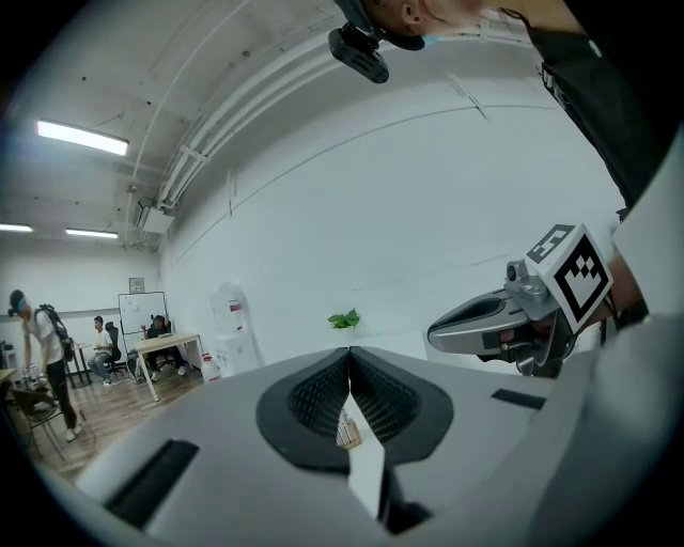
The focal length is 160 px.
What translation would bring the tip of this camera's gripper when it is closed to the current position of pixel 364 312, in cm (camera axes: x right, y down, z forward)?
(12.1, 19.3, 85.7)

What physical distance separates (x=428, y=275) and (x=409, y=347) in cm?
40.1

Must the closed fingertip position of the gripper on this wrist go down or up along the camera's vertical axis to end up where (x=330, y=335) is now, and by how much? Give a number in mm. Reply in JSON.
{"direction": "down", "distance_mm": 380}

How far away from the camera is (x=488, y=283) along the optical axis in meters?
0.710

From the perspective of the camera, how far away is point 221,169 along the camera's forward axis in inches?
62.62

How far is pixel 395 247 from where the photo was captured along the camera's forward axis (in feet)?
2.938

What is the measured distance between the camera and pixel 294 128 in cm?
116.3

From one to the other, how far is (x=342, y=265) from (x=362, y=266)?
0.131 metres

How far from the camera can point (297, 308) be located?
114.7 centimetres

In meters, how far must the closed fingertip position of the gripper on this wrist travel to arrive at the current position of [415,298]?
0.854

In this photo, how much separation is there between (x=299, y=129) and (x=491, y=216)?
1613mm

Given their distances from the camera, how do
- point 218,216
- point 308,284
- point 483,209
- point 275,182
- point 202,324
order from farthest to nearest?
1. point 202,324
2. point 218,216
3. point 275,182
4. point 308,284
5. point 483,209

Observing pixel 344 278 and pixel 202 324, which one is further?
pixel 202 324

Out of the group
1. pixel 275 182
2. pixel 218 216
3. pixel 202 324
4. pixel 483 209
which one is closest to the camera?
pixel 483 209

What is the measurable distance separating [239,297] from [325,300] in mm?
898

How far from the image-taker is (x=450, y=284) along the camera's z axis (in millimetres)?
791

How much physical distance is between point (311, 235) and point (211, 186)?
1915mm

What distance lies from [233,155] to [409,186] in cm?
209.2

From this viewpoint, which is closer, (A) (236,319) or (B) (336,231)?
(B) (336,231)

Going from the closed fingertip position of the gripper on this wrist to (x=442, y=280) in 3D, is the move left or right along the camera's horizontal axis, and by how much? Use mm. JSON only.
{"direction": "right", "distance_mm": 535}

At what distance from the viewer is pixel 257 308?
1314 mm

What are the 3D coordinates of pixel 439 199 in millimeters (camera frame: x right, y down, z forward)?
(544, -416, 794)

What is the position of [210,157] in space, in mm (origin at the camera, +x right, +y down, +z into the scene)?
(-1420, -1222, 1202)

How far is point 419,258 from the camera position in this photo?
0.850 m

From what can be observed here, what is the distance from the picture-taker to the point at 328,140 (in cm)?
103.7

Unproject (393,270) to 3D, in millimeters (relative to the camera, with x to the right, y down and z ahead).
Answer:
(287, -9, 903)

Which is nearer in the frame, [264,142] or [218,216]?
[264,142]
